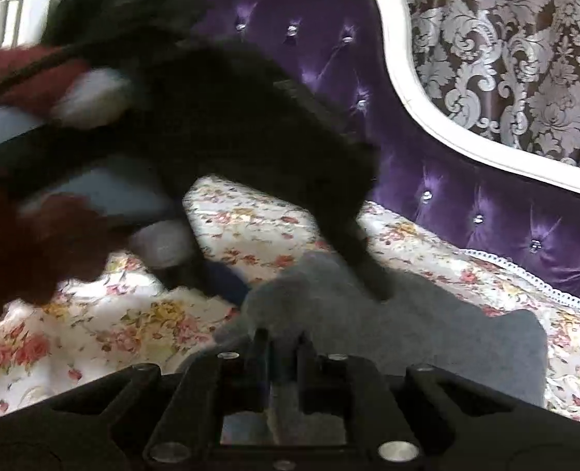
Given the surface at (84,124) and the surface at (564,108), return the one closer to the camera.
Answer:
When the surface at (84,124) and the surface at (564,108) are compared by distance to the camera, the closer is the surface at (84,124).
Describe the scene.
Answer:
A grey fabric item lies on a bed with a floral cover, in front of a purple tufted headboard with a white curved border. Patterned wallpaper is visible behind it. Dark gripper parts, some of them blurry, fill the left and bottom of the view.
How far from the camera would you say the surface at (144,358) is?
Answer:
From the viewpoint of this photo, the surface at (144,358) is 0.227 m away.
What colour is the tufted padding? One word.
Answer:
Purple
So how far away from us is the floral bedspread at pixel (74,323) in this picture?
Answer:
The range from the camera to the floral bedspread at pixel (74,323) is 0.235 m.
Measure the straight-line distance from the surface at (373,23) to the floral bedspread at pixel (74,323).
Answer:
As the crow flies, the surface at (373,23) to the floral bedspread at pixel (74,323) is 0.643 m.
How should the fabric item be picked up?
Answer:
Pinch a raised fold gently and lift slowly so the bed cover isn't pulled along with it.
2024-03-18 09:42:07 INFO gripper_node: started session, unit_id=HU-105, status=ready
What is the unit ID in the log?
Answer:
HU-105
